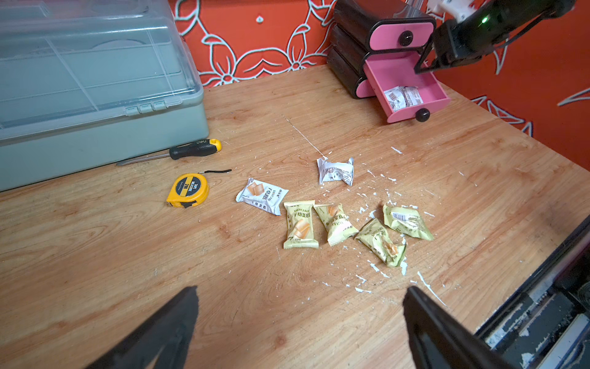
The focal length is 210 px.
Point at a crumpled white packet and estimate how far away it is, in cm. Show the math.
Pixel: (335, 171)
Opposite edges: (318, 171), (353, 171)
Span in pixels = 353 − 318 = 35 px
True span ≈ 6.9 cm
Depth = focal length × true span / span in pixels = 210 × 6.9 / 35 = 41.4 cm
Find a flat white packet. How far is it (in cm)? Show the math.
Pixel: (263, 196)
Opposite edges: (243, 189), (281, 202)
Span in pixels = √((281 − 243)² + (202 − 189)²) = 40 px
True span ≈ 7.3 cm
Depth = focal length × true span / span in pixels = 210 × 7.3 / 40 = 38.3 cm
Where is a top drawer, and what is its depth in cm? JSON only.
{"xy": [383, 34], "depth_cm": 48.4}
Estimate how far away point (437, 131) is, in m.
0.52
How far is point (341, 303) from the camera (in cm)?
28.4
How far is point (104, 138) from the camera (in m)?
0.35
